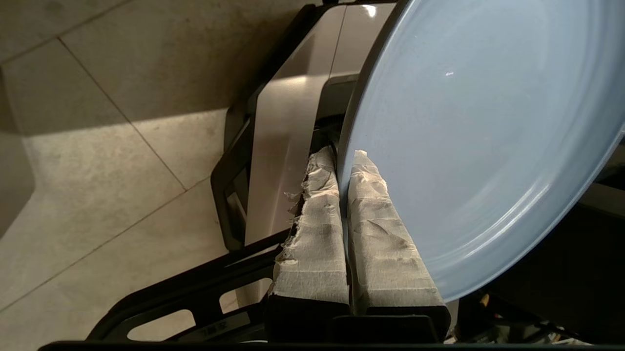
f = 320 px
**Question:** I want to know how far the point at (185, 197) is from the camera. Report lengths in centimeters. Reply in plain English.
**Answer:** It's roughly 65.7 cm from the lens.

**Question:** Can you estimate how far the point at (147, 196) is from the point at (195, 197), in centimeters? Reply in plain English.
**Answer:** 8.9 cm

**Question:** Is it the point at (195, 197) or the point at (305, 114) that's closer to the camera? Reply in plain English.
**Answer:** That's the point at (305, 114).

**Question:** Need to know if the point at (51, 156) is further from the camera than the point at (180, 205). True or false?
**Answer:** false

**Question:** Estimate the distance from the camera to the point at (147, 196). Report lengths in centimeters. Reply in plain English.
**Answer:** Its depth is about 62.3 cm.

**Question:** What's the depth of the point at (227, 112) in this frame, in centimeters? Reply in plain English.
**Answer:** I'd say 57.6 cm.

